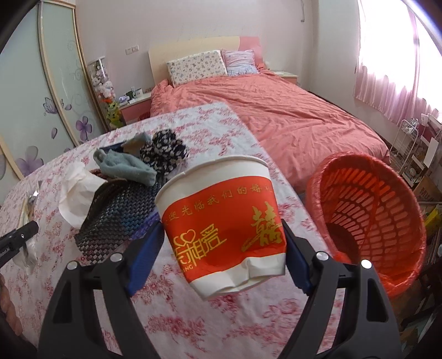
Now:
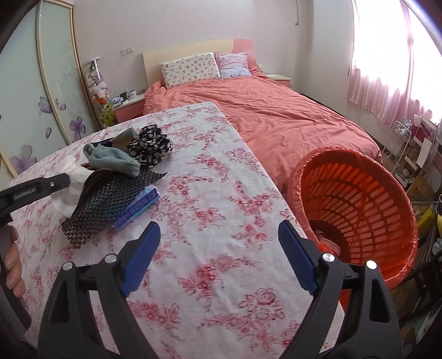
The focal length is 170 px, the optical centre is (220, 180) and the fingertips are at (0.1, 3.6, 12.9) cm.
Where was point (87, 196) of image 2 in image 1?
[100, 207]
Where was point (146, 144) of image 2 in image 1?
[161, 151]
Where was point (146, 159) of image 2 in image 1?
[162, 166]
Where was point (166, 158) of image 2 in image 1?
[181, 164]
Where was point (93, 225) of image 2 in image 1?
[110, 240]
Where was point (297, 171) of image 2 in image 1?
[315, 177]
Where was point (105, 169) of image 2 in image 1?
[119, 179]
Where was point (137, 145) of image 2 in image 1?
[151, 151]
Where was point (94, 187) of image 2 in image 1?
[108, 198]
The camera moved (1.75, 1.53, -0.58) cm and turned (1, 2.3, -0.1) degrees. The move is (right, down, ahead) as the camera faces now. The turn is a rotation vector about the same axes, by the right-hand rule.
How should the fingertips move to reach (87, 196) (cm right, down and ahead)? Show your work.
In image 1: (100, 207)
Lens distortion: too large to triangulate
Depth by eye ≈ 16.8 cm
Right of the camera ≈ -17.0 cm
Down from the camera ≈ 2.0 cm
Offset = (right, down, depth) - fingertips = (-17.0, 2.0, 16.8) - (0.1, 3.6, 12.9) = (-17.1, -1.6, 3.9) cm
Between the fingers? no
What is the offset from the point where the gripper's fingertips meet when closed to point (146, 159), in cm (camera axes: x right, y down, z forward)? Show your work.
In image 1: (162, 166)
Lens distortion: small
Corrected for the turn = (162, 166) rotated by (-1, -2.3, 0.1) degrees = (154, 169)
Shift in y = 169 - 159 = 10 px
Pixels from centre = 169 - 180 = -11 px
Depth = (focal length * move down - pixels from centre * move ahead) / shift = (170 * 1.53 - (-11) * (-0.58)) / 10 = (260.1 - 6.38) / 10 = 253.72 / 10 = 25.4 cm
Right of the camera ≈ -11.8 cm
Down from the camera ≈ -3.3 cm
Offset = (right, down, depth) - fingertips = (-11.8, -3.3, 25.4) - (0.1, 3.6, 12.9) = (-11.9, -6.9, 12.5) cm
Between the fingers? no
